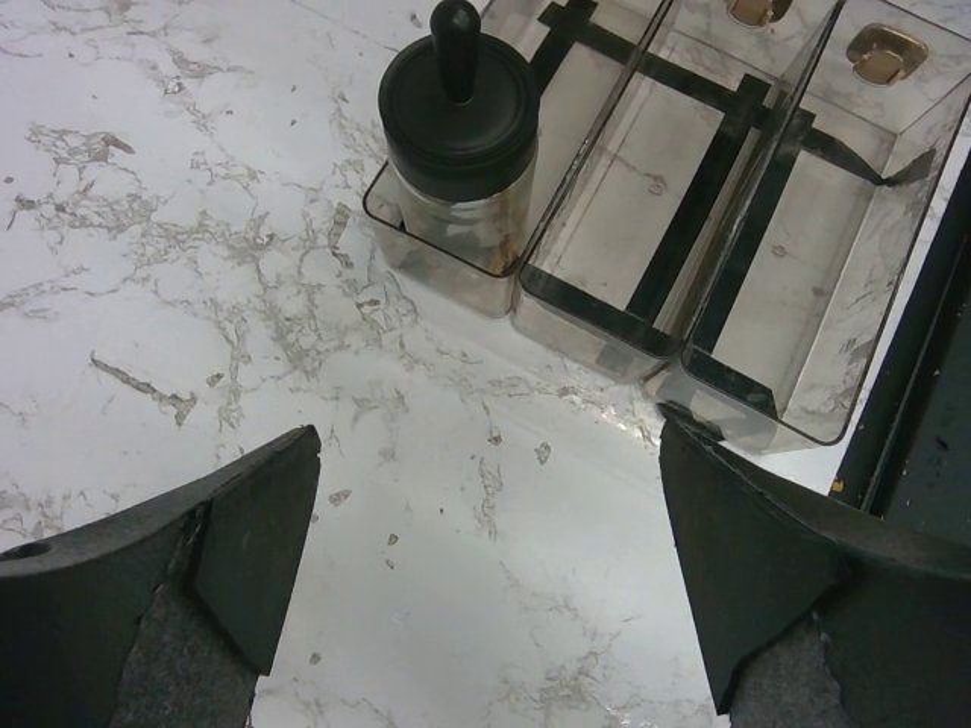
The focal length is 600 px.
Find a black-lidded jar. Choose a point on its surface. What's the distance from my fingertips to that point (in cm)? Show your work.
Where the fingertips would meet: pixel (487, 440), depth ~ 14.9 cm
Black-lidded jar: pixel (460, 94), depth ~ 21.5 cm
Ahead = object depth - fingertip depth = 21.5 - 14.9 = 6.6 cm
Right of the fingertips ~ -1.1 cm
Down from the fingertips ~ -11.7 cm
Total distance = sqrt(ahead**2 + right**2 + down**2) = sqrt(6.6**2 + (-1.1)**2 + (-11.7)**2) = 13.5 cm
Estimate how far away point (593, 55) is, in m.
0.362
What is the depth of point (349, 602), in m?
0.284
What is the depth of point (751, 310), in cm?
32.8
